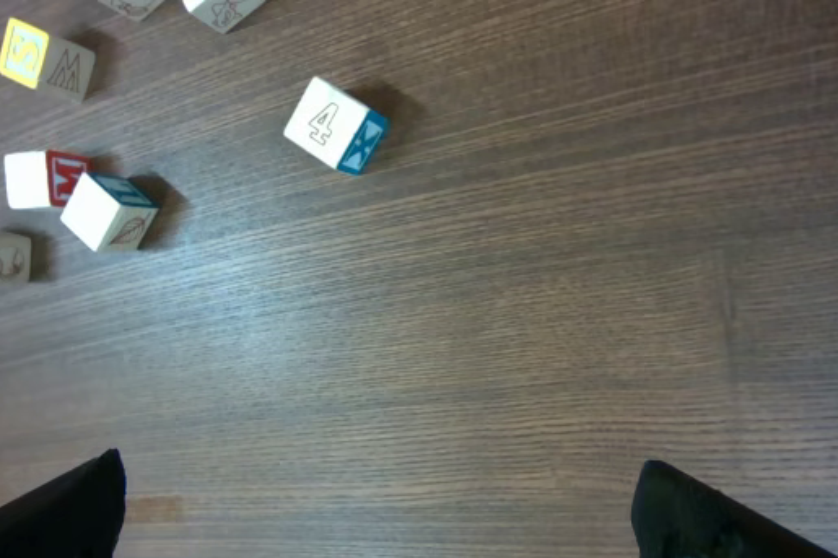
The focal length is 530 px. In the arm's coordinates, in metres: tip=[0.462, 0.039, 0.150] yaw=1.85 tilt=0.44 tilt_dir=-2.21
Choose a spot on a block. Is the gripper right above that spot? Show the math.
Block: pixel (336, 127)
Spot straight below the gripper: (474, 338)
Gap right in the image ~ -0.058 m
Gap up in the image ~ 0.094 m
Image right, in the arm's axes = (cos(yaw), sin(yaw)) = (cos(1.85), sin(1.85)) = (-0.276, 0.961)
Image up, in the arm's axes = (-sin(yaw), cos(yaw)) = (-0.961, -0.276)
Move = gap right * image right + gap up * image up = -0.058 * (-0.276, 0.961) + 0.094 * (-0.961, -0.276) = (-0.074, -0.082) m
New position = tip + move = (0.462, 0.039) + (-0.074, -0.082) = (0.388, -0.043) m
Distance to move = sqrt((-0.074)**2 + (-0.082)**2) = 0.110 m
Lined up (within 0.02 m)? 0.110 >= 0.02, so no
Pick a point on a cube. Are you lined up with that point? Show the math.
Cube: pixel (111, 212)
Spot straight below the gripper: (474, 338)
Gap right in the image ~ -0.182 m
Gap up in the image ~ 0.059 m
Image right, in the arm's axes = (cos(yaw), sin(yaw)) = (cos(1.85), sin(1.85)) = (-0.276, 0.961)
Image up, in the arm's axes = (-sin(yaw), cos(yaw)) = (-0.961, -0.276)
Move = gap right * image right + gap up * image up = -0.182 * (-0.276, 0.961) + 0.059 * (-0.961, -0.276) = (-0.006, -0.191) m
New position = tip + move = (0.462, 0.039) + (-0.006, -0.191) = (0.456, -0.152) m
Distance to move = sqrt((-0.006)**2 + (-0.191)**2) = 0.191 m
Lined up (within 0.02 m)? 0.191 >= 0.02, so no
